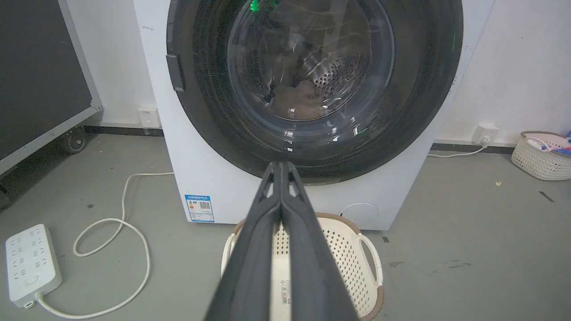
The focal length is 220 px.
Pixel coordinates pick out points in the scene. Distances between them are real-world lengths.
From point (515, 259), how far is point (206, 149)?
96.0 centimetres

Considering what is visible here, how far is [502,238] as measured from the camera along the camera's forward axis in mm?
694

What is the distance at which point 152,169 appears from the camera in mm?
905

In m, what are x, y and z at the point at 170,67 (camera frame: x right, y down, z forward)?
(-0.201, -0.155, 0.375)

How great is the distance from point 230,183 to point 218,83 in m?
0.256

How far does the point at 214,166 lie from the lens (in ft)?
1.753

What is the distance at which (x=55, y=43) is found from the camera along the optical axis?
778 mm

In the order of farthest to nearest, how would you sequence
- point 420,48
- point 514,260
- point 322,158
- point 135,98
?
point 135,98, point 514,260, point 322,158, point 420,48

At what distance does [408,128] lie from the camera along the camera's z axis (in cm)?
41.6

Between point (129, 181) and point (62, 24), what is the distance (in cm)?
67.9

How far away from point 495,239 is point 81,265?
4.118ft

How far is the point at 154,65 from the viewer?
0.403m

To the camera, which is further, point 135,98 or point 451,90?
point 135,98

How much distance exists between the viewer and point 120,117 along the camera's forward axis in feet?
3.560

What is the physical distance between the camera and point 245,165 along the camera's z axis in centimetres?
48.6

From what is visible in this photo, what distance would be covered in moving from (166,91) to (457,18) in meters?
0.518

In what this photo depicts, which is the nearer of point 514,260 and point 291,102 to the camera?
point 291,102

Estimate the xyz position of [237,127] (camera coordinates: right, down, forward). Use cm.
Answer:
(-9.9, -5.8, 45.6)

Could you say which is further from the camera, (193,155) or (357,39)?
(193,155)

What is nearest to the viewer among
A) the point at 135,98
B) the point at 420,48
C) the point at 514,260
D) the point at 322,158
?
the point at 420,48

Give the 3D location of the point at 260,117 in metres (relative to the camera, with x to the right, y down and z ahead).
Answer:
(-0.055, -0.085, 0.490)

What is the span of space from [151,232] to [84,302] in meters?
0.215

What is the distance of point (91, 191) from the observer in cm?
78.5
